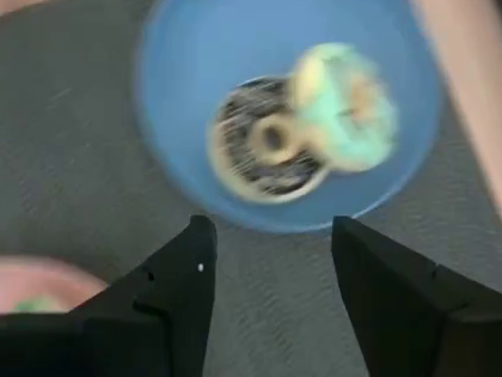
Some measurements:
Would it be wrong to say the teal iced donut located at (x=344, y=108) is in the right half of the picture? No
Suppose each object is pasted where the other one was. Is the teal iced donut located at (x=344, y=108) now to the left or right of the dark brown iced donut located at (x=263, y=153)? Left
